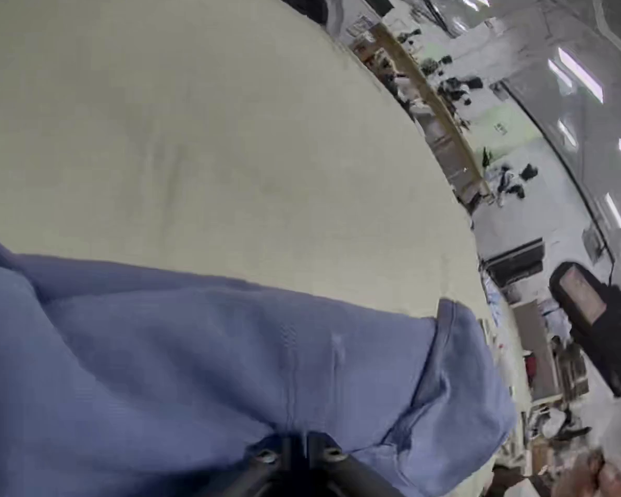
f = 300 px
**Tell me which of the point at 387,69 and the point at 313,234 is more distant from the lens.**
The point at 387,69

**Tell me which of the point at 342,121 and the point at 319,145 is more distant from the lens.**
The point at 342,121

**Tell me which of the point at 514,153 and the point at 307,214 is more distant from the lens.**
The point at 514,153

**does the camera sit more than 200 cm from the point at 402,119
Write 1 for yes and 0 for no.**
0

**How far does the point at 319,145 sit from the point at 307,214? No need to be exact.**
9 cm

